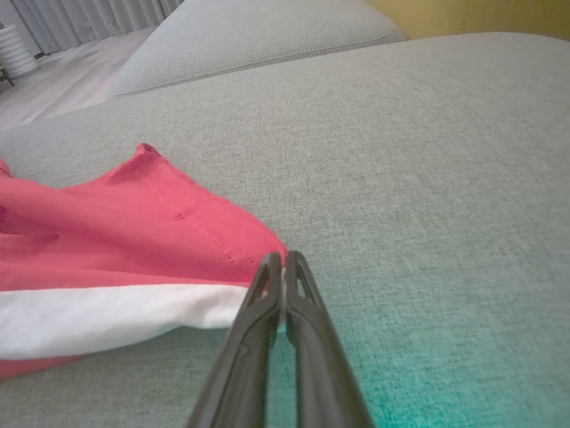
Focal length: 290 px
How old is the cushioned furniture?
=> Can't tell from the photo.
From where this photo was taken, how far away is the garment @ [148, 238]?
=> 12.0 cm
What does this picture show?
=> A narrow two-fingered gripper is at the edge of a pinkish-red and white piece of cloth lying on a grey upholstered surface, with a cushion behind it.
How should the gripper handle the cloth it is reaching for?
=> Pinch it gently by the edge and lift slowly so it doesn't slip or snag.
